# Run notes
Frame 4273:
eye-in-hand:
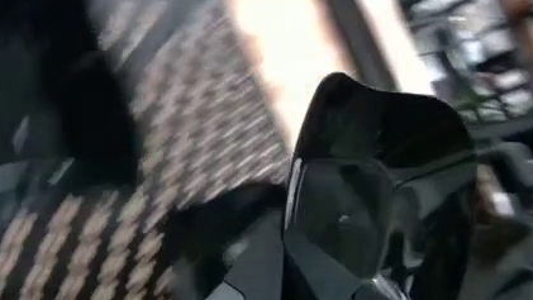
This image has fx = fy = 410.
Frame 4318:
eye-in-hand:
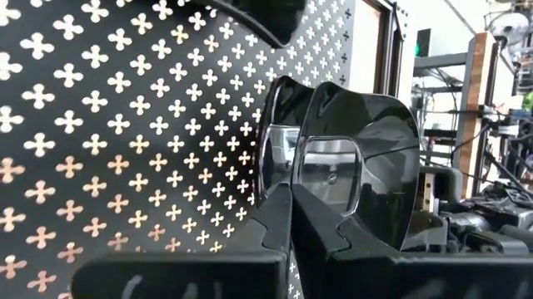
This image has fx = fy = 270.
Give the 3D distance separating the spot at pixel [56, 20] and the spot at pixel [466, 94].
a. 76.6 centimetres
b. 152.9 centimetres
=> b.
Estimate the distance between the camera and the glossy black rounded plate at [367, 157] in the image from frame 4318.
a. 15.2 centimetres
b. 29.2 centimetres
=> a.
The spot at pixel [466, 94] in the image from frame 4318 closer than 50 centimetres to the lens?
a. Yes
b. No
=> b.
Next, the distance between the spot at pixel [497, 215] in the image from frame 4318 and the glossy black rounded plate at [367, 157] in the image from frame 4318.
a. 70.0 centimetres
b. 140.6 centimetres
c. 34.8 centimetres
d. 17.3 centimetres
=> c.
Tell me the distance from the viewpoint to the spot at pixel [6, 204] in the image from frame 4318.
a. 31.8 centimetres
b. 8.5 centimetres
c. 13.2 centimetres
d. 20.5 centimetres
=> b.
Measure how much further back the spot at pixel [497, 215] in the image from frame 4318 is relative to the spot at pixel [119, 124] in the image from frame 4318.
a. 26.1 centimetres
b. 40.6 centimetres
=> a.
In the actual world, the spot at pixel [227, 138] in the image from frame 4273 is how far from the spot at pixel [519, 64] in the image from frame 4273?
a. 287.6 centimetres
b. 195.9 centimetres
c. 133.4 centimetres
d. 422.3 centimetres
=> c.
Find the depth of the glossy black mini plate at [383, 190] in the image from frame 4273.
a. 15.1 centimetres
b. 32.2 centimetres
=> a.
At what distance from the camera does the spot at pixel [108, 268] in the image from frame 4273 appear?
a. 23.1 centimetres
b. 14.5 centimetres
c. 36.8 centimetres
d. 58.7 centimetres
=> b.
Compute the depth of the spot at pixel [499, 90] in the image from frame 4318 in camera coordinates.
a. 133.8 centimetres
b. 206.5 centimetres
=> a.
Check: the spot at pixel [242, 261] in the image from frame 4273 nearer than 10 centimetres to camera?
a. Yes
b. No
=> a.
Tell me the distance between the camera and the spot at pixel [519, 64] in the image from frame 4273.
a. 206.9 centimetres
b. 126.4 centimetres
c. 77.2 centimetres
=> b.
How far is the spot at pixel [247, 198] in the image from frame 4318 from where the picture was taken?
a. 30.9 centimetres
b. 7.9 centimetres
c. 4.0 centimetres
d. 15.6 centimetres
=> d.
